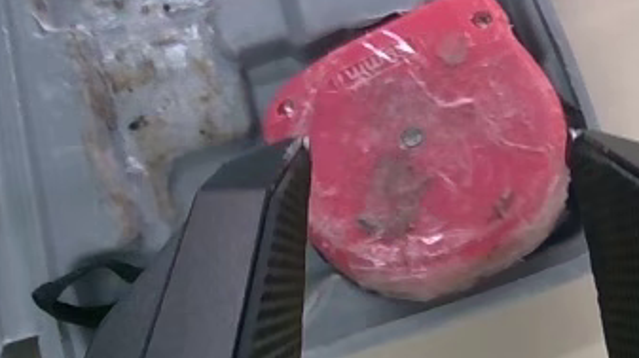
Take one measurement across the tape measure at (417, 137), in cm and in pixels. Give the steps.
Physical size ~ 5.7 cm
Opposite edges: (363, 35), (491, 276)
Size in the image = sqrt((491 - 363)**2 + (276 - 35)**2) = 273 px
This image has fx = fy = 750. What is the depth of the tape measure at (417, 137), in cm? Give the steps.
Depth = focal length * physical size / size in the image = 750 * 5.7 / 273 = 15.7 cm
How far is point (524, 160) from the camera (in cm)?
15.0
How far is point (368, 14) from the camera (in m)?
0.172
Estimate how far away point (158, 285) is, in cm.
6.5
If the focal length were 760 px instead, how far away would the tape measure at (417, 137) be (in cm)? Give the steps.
Depth = focal length * physical size / size in the image = 760 * 5.7 / 273 = 15.9 cm
